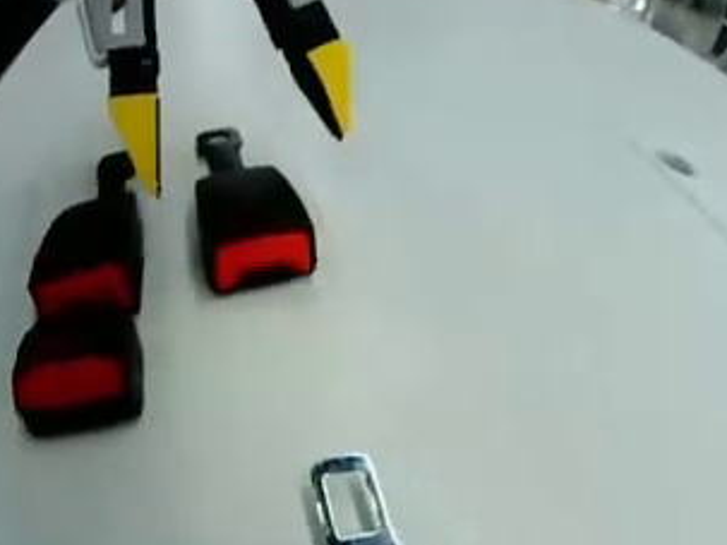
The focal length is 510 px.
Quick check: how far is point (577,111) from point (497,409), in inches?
14.0 in

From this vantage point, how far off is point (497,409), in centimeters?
20.5 cm

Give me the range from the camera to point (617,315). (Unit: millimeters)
253 mm

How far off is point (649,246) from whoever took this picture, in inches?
11.9 in

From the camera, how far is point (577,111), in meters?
0.446 m

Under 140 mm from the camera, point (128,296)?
No

